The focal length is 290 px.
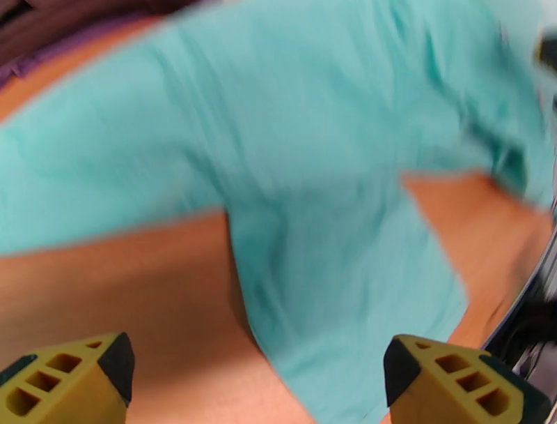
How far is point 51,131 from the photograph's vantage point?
198mm

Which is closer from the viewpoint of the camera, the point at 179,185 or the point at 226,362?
the point at 226,362

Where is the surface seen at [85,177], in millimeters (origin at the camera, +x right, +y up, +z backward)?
(-135, 28, -194)

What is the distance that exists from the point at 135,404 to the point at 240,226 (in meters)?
0.150

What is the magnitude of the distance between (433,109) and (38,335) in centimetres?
41.9

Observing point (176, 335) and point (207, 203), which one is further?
point (207, 203)

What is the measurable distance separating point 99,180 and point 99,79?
0.339 ft

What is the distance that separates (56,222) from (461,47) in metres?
0.456

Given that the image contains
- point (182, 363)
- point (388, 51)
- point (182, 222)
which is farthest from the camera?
point (388, 51)

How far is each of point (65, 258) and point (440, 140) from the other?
35.9 cm

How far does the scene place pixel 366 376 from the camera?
0.603 feet

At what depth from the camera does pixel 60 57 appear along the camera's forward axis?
224 millimetres

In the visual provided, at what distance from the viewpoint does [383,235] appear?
0.216 m

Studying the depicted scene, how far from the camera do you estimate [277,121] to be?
0.230 m

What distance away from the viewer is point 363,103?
0.817 ft

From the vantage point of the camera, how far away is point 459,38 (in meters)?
0.239

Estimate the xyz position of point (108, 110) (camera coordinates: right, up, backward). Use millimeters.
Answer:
(-131, 88, -213)

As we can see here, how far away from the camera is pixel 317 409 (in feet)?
0.563

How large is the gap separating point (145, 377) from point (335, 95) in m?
0.273

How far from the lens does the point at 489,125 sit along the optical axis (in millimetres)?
269

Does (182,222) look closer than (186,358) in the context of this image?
No

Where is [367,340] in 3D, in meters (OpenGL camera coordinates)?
(0.078, -0.094, -0.192)

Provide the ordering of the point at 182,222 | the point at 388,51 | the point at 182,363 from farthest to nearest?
the point at 388,51 → the point at 182,222 → the point at 182,363
